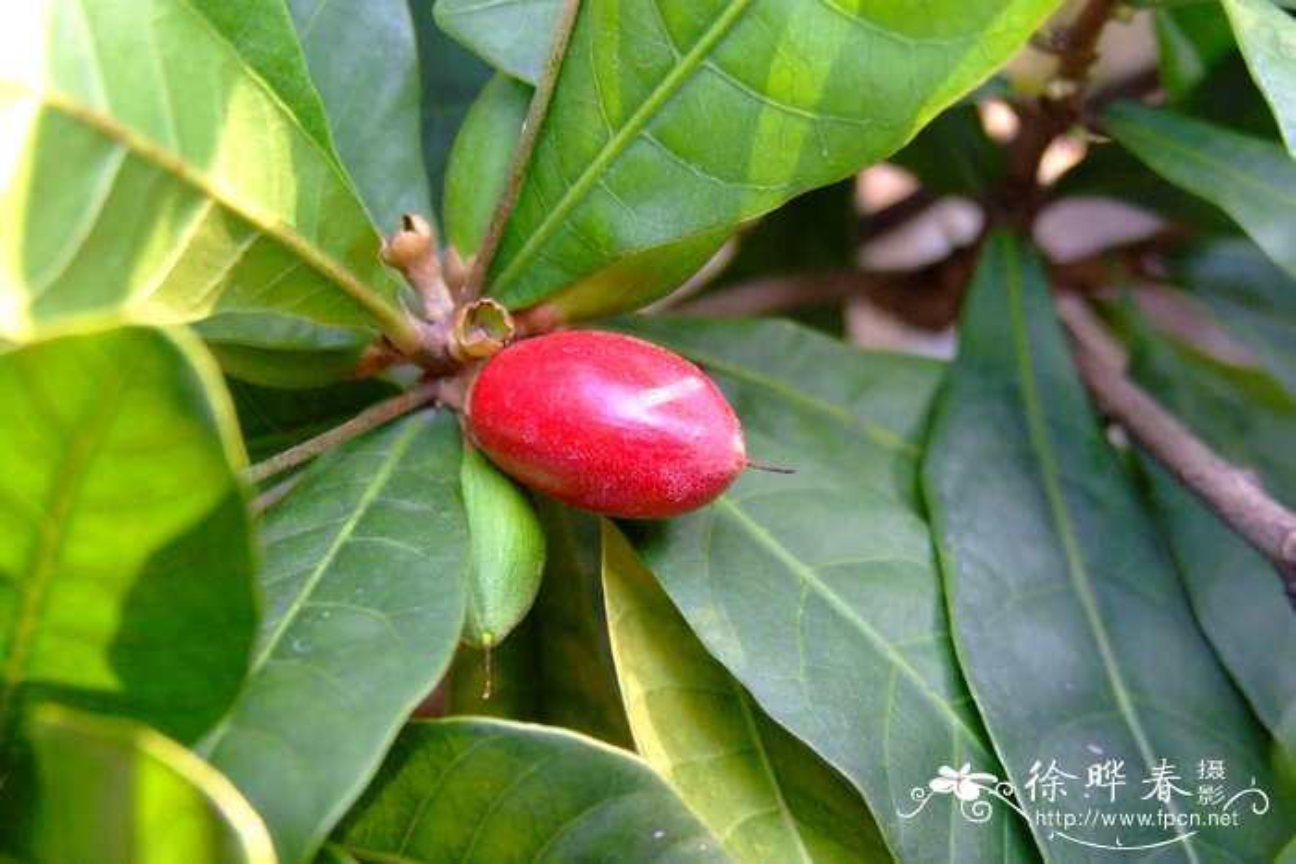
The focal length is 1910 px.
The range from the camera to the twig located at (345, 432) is 0.17m.
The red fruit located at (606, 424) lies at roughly 0.16m from the camera.
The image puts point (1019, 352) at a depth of 0.21m.
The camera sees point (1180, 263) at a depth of 0.25m.
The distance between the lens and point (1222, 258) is 0.24m.
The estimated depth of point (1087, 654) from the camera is 0.18m.
